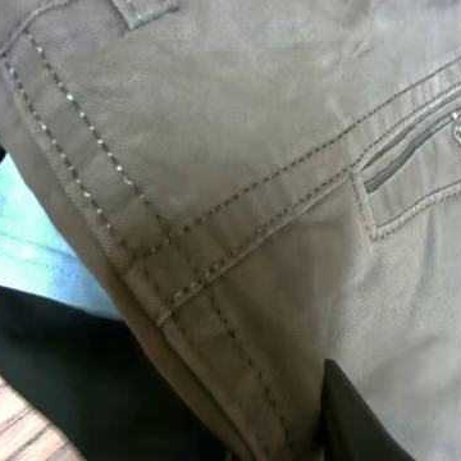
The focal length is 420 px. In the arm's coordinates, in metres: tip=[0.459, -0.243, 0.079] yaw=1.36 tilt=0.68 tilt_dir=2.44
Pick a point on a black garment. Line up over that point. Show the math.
Black garment: pixel (35, 346)
Going straight down, the gripper lands at: (241, 355)
Offset right in the image ≈ -0.065 m
Offset up in the image ≈ 0.001 m
Image right, in the arm's axes = (cos(yaw), sin(yaw)) = (cos(1.36), sin(1.36)) = (0.209, 0.978)
Image up, in the arm's axes = (-sin(yaw), cos(yaw)) = (-0.978, 0.209)
Move = offset right · image right + offset up · image up = -0.065 · (0.209, 0.978) + 0.001 · (-0.978, 0.209) = (-0.015, -0.063) m
New position = tip + move = (0.459, -0.243) + (-0.015, -0.063) = (0.444, -0.306) m
Length of the move = √((-0.015)² + (-0.063)²) = 0.065 m
Lined up before moving (within 0.02 m)? 0.065 ≥ 0.02, so no
